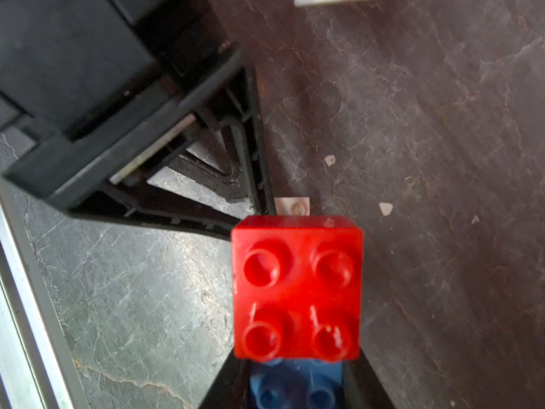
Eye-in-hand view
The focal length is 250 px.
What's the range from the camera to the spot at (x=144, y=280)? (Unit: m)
0.177

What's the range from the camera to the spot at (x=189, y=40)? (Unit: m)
0.078

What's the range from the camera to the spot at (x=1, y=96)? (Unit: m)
0.057

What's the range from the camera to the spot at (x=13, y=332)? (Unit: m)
0.183

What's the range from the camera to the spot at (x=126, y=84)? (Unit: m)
0.064

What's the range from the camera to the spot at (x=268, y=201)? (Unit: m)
0.114

